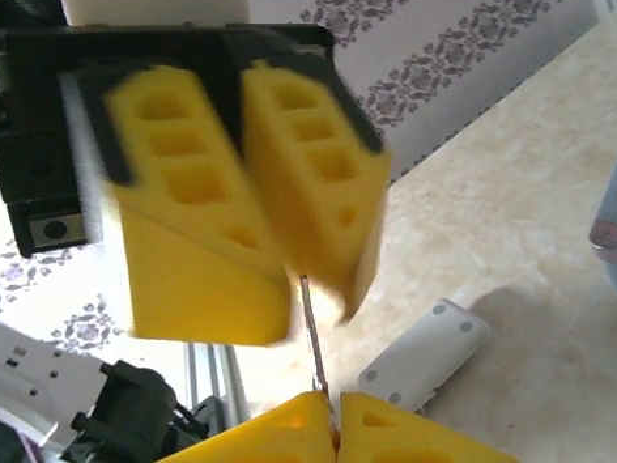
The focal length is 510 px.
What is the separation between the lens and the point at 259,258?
8.6 centimetres

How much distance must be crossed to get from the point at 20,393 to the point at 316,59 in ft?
1.197

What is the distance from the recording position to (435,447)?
0.232ft

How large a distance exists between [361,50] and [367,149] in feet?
2.041

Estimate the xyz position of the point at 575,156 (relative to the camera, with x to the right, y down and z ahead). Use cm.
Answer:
(27.7, -7.8, 51.3)

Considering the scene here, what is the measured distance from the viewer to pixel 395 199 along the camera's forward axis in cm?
65.7

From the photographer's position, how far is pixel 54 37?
0.123 meters

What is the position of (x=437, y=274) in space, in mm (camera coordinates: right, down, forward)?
(130, 43, 510)

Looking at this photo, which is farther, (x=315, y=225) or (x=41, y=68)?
(x=41, y=68)

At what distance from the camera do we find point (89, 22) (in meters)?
0.128

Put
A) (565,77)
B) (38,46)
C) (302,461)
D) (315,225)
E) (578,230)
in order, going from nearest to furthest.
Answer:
1. (302,461)
2. (315,225)
3. (38,46)
4. (578,230)
5. (565,77)

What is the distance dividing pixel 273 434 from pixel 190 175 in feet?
0.157

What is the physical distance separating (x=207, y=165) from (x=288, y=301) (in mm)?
30

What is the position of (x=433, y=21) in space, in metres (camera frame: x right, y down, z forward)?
(0.172, -0.289, 0.690)

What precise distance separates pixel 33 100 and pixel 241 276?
0.082m

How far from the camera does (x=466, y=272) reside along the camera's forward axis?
1.601 ft

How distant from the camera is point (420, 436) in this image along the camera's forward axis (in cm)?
7.4

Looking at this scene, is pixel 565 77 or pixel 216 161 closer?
pixel 216 161

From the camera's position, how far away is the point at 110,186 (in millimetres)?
87

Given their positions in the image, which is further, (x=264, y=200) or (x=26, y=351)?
(x=26, y=351)

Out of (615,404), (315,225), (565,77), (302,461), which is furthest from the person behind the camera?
(565,77)

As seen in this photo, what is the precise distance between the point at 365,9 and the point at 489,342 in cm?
46.3

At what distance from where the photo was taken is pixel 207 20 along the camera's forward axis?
0.139 m
